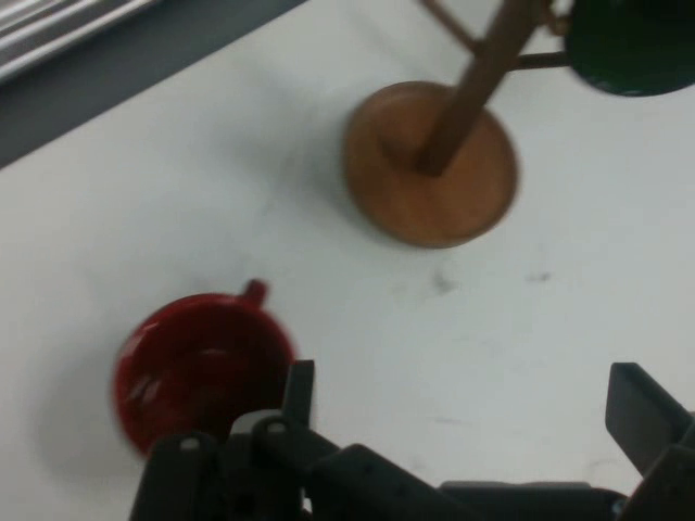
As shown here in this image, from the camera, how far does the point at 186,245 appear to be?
468mm

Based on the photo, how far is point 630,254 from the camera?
0.542 m

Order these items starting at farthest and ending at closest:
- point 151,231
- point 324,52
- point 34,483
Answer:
point 324,52
point 151,231
point 34,483

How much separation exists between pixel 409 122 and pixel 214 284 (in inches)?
8.28

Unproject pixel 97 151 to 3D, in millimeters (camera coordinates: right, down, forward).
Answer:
(-183, -79, 482)

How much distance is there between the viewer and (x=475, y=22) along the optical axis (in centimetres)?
60.9

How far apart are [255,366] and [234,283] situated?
64mm

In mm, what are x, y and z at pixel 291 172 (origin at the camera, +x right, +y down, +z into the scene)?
(-44, -68, 508)

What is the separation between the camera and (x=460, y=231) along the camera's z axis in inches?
20.10

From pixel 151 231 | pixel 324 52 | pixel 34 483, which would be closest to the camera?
pixel 34 483

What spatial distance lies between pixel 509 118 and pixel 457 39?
18.0 cm

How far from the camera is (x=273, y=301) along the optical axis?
465mm

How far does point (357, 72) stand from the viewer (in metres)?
0.559

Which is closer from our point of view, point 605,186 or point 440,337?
point 440,337

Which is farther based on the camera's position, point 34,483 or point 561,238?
point 561,238

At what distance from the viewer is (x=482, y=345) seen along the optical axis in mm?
484

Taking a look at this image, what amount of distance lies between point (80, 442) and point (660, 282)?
0.447 meters

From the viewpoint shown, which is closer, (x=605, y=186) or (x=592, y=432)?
(x=592, y=432)

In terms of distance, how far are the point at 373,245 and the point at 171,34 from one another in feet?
0.894

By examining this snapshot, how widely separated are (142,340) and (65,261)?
12.4cm

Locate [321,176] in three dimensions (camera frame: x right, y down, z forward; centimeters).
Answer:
(-2.0, -6.5, 51.2)

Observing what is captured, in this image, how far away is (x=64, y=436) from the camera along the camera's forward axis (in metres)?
0.404

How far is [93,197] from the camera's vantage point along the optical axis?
46.8 centimetres
